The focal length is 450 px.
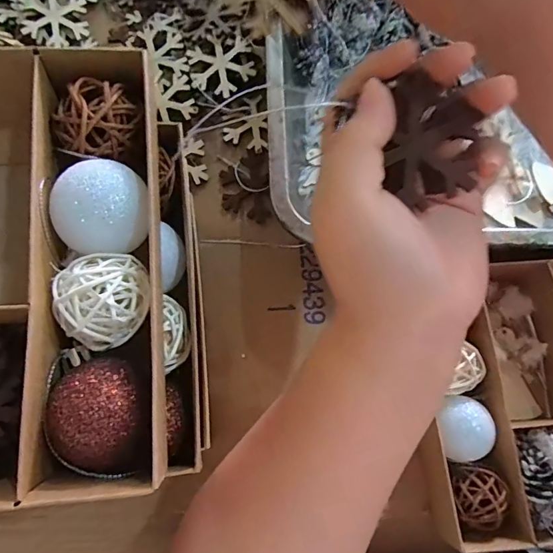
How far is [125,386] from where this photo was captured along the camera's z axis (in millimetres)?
152

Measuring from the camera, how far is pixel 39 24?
1.174 ft

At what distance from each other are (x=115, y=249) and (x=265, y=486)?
0.137m

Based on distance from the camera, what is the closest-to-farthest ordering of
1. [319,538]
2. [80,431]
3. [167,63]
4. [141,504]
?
[80,431] < [319,538] < [141,504] < [167,63]

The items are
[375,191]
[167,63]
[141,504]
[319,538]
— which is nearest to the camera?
[375,191]

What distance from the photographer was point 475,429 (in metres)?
0.274

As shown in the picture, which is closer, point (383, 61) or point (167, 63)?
point (383, 61)

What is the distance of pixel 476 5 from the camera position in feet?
0.586

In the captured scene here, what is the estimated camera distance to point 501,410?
0.901ft

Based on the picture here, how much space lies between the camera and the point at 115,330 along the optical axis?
16.3cm

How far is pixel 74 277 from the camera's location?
0.511ft

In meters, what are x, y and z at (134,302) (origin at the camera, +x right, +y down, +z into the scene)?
(-0.052, 0.010, 0.162)

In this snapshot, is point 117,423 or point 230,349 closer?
point 117,423

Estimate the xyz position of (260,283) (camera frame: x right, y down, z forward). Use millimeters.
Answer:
(-12, 5, 324)

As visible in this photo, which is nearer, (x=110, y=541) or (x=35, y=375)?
(x=35, y=375)

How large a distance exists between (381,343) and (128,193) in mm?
113

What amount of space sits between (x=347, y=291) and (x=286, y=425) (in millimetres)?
76

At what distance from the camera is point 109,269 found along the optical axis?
16.0cm

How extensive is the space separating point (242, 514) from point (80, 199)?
0.557 feet

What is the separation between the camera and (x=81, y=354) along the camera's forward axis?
165 millimetres

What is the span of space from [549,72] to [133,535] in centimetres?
32.4

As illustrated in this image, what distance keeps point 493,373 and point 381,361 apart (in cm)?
14.0

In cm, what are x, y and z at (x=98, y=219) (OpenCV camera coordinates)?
(-6.6, -2.1, 16.4)
